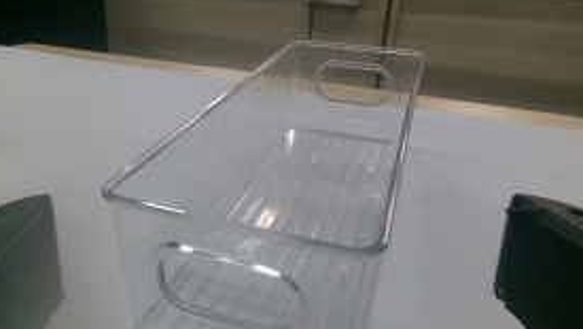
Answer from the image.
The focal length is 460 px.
* **the surface at (579,111)–the surface at (403,245) distance:** 57.6 inches
* **distance from camera to the surface at (465,47):** 58.2 inches
* **direct distance the surface at (62,149)–the surface at (393,240):** 10.0 inches
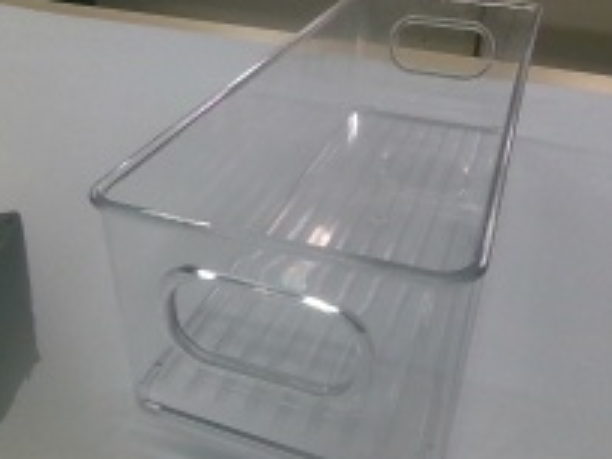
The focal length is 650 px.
* **the surface at (541,193)–the surface at (1,127) distance:** 11.7 inches
* **distance from camera to the surface at (487,229):** 6.1 inches
* **direct distance the surface at (262,361)–the surface at (574,49):** 58.7 inches
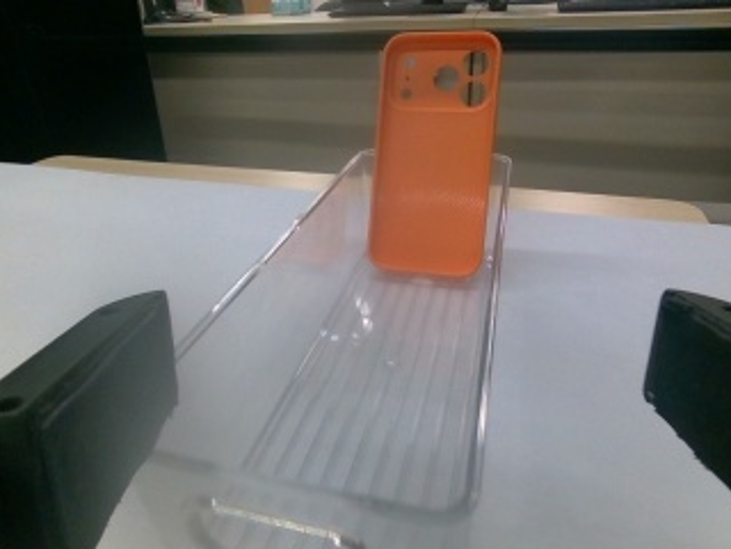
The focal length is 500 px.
* **the surface at (17,504)–the surface at (446,330) distance:** 9.5 inches
* **distance from camera to the surface at (327,209):** 10.7 inches
* **direct distance the surface at (307,456)–the surface at (716,124):** 60.4 inches
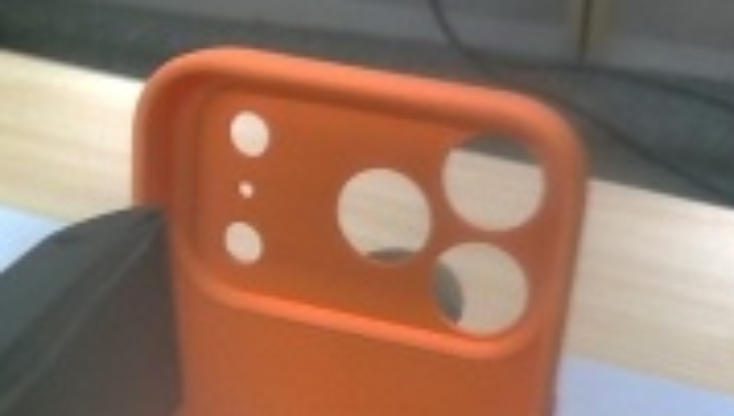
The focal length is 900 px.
* **the surface at (199,331)–the surface at (369,327) distance:** 1.2 inches
* **distance from camera to the surface at (439,129):** 5.7 inches
* **direct distance the surface at (439,129)–the surface at (146,166):** 1.8 inches
